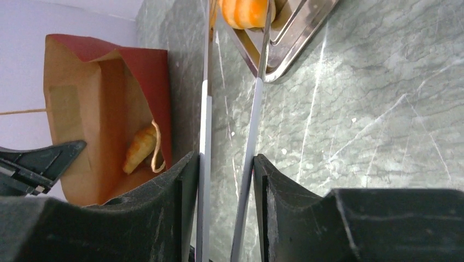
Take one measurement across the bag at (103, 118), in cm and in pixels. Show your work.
Real size: about 22.4 cm
Edges: (48, 120), (170, 117)
Size in the image = sqrt((170 - 48)^2 + (120 - 117)^2) = 122 px
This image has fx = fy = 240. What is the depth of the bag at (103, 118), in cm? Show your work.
Distance = focal length * real size / size in the image = 240 * 22.4 / 122 = 44.1 cm
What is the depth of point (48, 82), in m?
0.364
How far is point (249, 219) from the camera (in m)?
0.369
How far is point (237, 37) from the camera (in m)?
0.335
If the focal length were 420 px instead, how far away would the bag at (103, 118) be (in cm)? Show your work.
Distance = focal length * real size / size in the image = 420 * 22.4 / 122 = 77.1 cm
